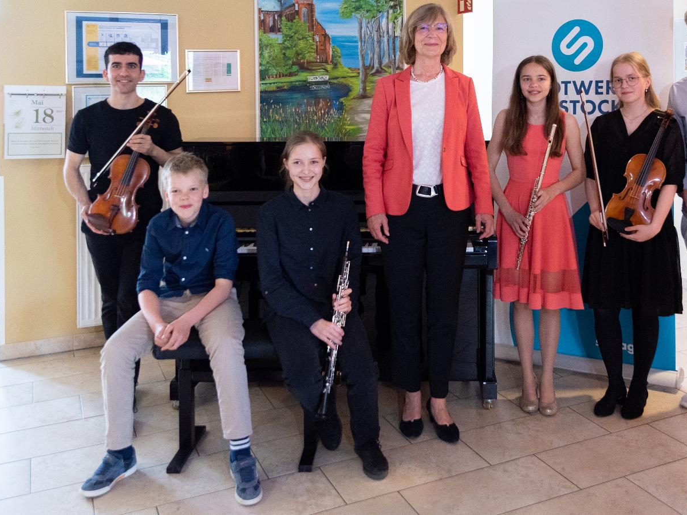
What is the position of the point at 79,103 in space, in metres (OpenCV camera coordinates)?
(-1.27, -0.74, 3.38)

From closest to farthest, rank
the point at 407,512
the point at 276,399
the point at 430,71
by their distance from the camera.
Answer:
the point at 407,512 < the point at 430,71 < the point at 276,399

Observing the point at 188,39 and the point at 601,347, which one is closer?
the point at 601,347

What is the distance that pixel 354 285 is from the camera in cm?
243

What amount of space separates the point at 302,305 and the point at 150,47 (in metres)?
1.78

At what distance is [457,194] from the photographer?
8.06ft

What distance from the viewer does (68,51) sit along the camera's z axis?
10.9 feet

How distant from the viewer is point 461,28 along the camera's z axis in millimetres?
3742

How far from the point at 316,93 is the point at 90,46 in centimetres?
110

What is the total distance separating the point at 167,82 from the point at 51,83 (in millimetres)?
536

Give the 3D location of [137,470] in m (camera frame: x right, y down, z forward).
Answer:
(-0.69, 0.71, 2.35)

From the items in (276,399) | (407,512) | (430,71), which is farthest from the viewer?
(276,399)

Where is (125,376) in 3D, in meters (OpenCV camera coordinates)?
(-0.68, 0.37, 2.21)

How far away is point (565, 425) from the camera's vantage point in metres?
2.68

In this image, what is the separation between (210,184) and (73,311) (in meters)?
1.20

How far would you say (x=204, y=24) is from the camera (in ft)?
11.3

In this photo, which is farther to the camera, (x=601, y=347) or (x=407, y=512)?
(x=601, y=347)

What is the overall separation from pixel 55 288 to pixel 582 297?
2506 millimetres

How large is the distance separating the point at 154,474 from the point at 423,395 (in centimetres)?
120

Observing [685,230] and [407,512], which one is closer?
[407,512]

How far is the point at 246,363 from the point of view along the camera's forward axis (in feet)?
9.75

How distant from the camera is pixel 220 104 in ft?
11.4

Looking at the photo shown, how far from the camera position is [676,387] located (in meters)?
3.01
